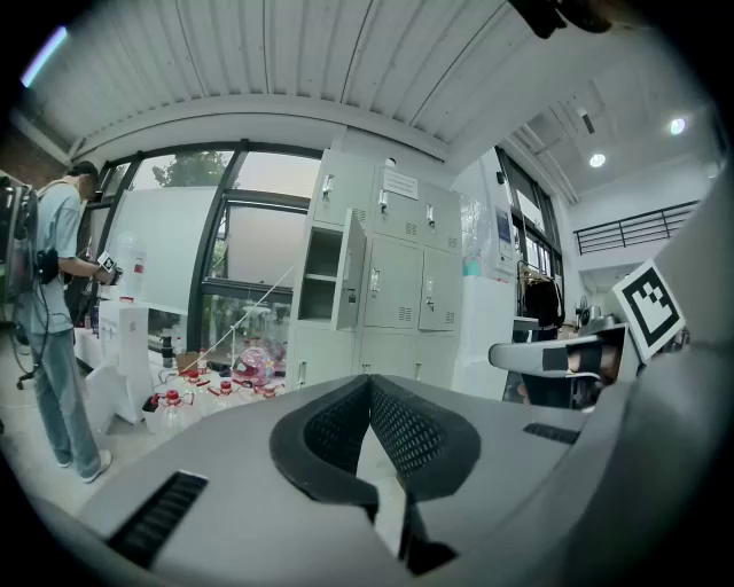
### Where in the image do you see an open door, and how far from the camera (in inches)?
352,271, 26.0 in

